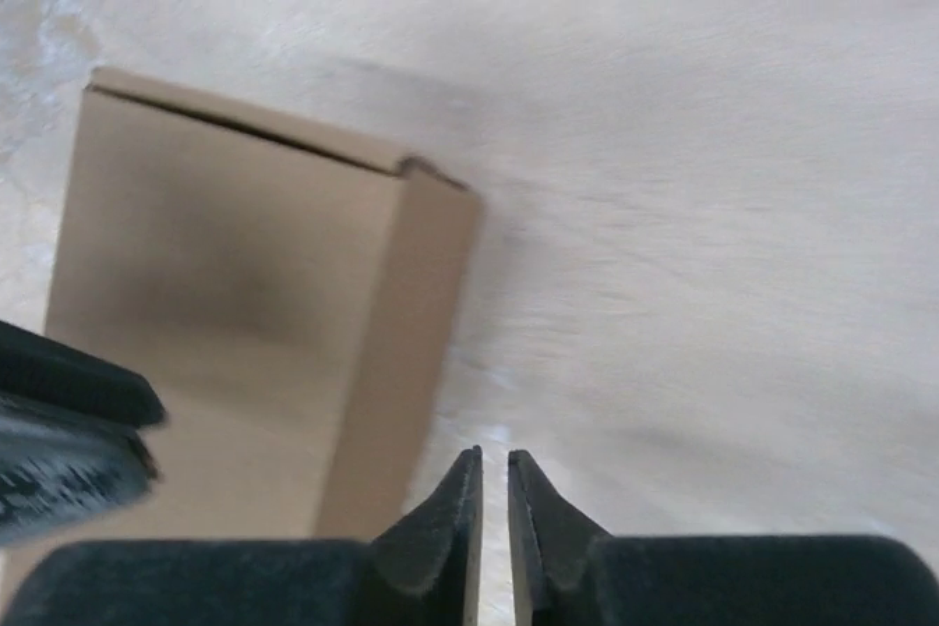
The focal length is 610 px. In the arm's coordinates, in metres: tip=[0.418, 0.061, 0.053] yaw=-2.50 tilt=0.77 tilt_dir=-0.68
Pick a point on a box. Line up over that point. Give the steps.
Box: pixel (268, 236)
Spot straight below the gripper: (526, 419)
Gap right in the image ≈ -0.050 m
Gap up in the image ≈ 0.051 m
Image right, in the arm's axes = (cos(yaw), sin(yaw)) = (cos(-2.50), sin(-2.50)) = (-0.801, -0.598)
Image up, in the arm's axes = (-sin(yaw), cos(yaw)) = (0.598, -0.801)
Move = gap right × image right + gap up × image up = -0.050 × (-0.801, -0.598) + 0.051 × (0.598, -0.801) = (0.071, -0.011) m
Goal = tip + move = (0.418, 0.061) + (0.071, -0.011) = (0.489, 0.050) m
Length of the move = √(0.071² + (-0.011)²) = 0.072 m
Already lined up (within 0.02 m)? 0.072 ≥ 0.02, so no
